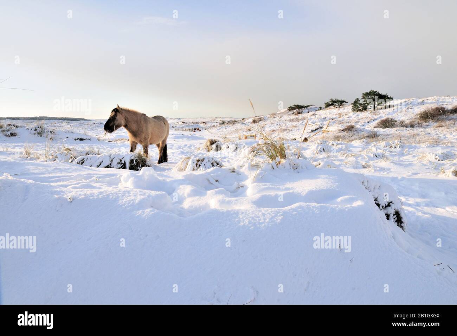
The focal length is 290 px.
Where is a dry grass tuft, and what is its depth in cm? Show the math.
Position in the image: (270, 148)
Opposite edges: (251, 127), (285, 159)
Apparent size = sqrt((285 - 251)^2 + (159 - 127)^2) = 47 px
Physical size ≈ 64.5 cm
Depth = focal length * physical size / apparent size = 290 * 64.5 / 47 = 398.0 cm
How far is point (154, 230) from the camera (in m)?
2.420
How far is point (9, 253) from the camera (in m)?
2.314
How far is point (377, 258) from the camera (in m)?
2.402
